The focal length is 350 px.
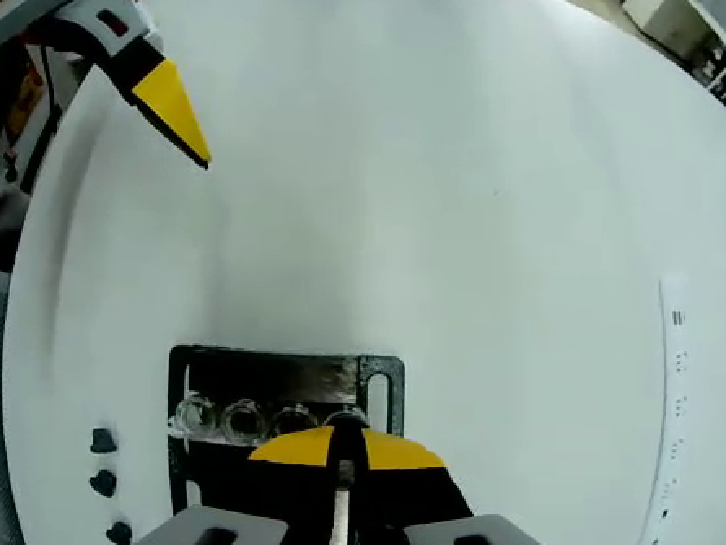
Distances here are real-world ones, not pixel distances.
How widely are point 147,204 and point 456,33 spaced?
12.86 inches

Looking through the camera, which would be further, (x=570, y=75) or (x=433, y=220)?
(x=570, y=75)

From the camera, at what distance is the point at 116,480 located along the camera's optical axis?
155 mm

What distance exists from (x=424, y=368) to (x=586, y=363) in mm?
129

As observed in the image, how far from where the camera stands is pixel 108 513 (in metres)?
0.147

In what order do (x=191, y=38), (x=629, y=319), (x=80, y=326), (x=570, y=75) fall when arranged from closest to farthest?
1. (x=80, y=326)
2. (x=629, y=319)
3. (x=191, y=38)
4. (x=570, y=75)

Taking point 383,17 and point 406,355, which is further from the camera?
point 383,17

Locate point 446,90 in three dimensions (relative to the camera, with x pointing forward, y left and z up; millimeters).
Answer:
(255, -73, 152)

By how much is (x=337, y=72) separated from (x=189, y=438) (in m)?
0.276

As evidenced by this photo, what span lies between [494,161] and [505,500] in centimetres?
24.3

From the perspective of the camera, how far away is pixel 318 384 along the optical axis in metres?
0.148

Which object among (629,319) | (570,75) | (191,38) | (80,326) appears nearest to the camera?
(80,326)

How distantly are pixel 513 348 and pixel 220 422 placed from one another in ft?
0.582

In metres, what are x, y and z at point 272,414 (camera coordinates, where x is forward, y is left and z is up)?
(0.139, 0.039, -0.063)

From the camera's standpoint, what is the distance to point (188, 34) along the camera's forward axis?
0.829 feet

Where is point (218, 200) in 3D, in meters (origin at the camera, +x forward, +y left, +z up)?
(0.212, 0.095, 0.048)

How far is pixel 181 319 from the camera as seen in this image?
19.0cm

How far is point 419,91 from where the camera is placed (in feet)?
0.825

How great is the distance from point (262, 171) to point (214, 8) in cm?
24.0

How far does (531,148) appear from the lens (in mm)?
249

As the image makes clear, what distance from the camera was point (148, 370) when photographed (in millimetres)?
179

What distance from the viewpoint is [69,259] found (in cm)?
18.9

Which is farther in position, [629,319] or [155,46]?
[629,319]
